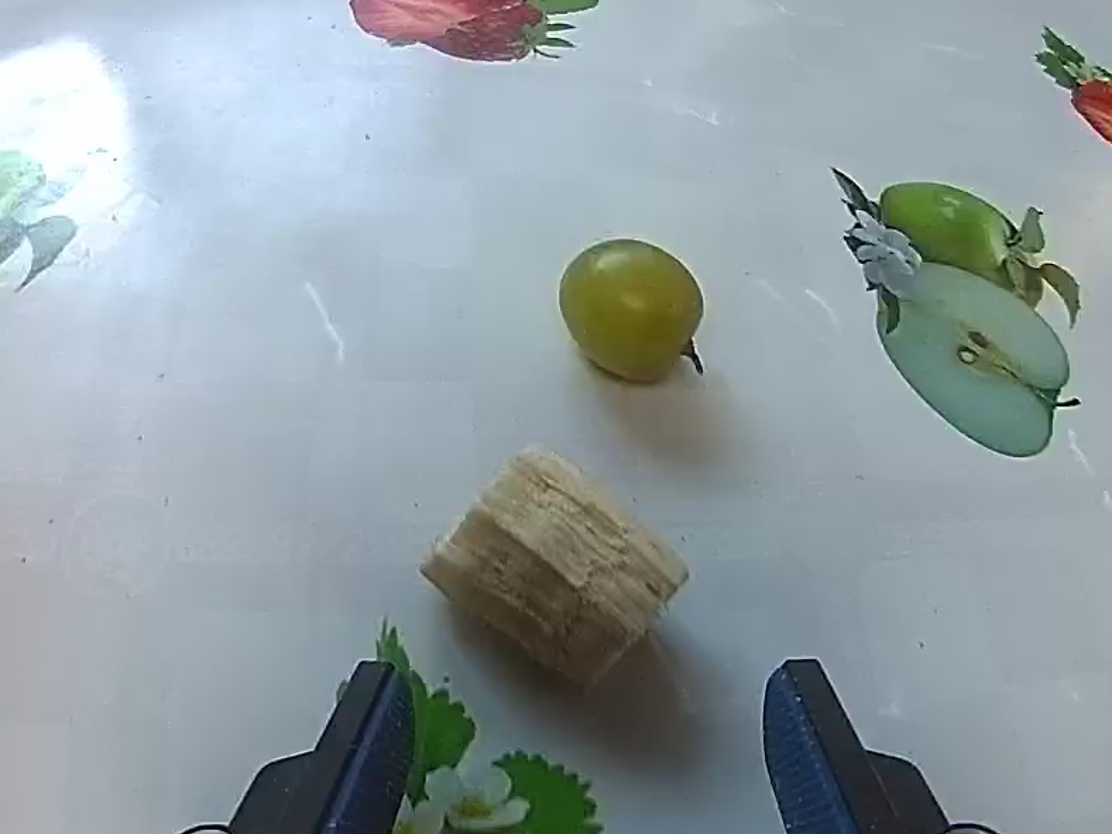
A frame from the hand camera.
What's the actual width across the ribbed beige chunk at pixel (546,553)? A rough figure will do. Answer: Around 3 cm
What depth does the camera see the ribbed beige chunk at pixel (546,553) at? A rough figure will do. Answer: Around 13 cm
